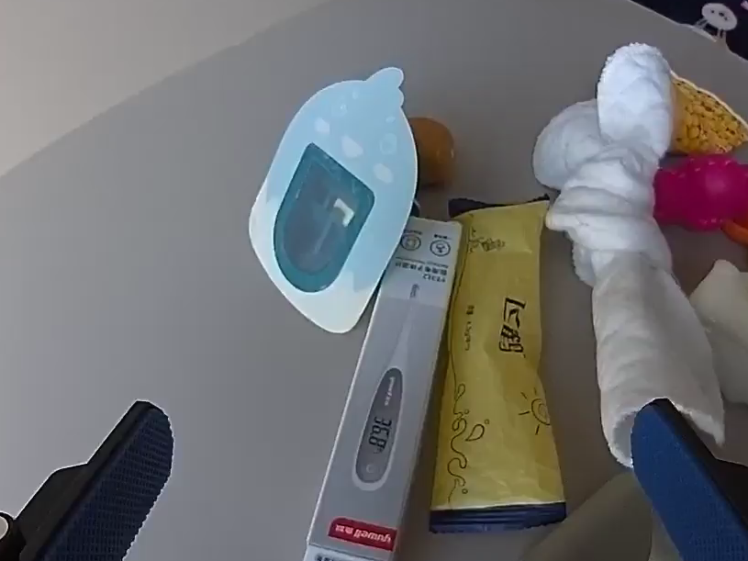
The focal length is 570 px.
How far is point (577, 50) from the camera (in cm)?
38.7
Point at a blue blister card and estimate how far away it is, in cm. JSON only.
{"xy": [334, 203], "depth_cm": 21.7}
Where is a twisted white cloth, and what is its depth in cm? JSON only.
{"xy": [622, 249], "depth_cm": 21.9}
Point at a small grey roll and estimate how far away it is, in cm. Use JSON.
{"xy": [587, 551], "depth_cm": 15.0}
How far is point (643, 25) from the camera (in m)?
0.43
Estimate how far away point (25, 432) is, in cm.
19.2
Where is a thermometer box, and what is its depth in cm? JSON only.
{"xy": [376, 442], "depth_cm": 17.7}
